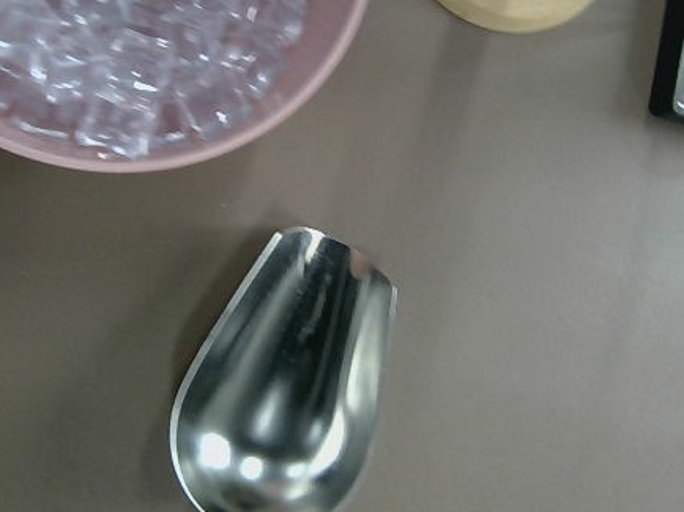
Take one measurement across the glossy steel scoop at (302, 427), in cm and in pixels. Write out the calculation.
Physical span ≈ 10.2 cm
Opposite edges: (187, 372), (368, 458)
Span in the image = √((368 - 187)² + (458 - 372)²) = 200 px
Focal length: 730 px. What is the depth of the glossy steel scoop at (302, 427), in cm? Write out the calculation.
Distance = focal length · physical span / span in the image = 730 · 10.2 / 200 = 37.2 cm
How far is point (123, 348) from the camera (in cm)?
36.7
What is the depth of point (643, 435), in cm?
46.7
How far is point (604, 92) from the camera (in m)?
0.471
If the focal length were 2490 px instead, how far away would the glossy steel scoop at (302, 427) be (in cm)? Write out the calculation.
Distance = focal length · physical span / span in the image = 2490 · 10.2 / 200 = 127.0 cm
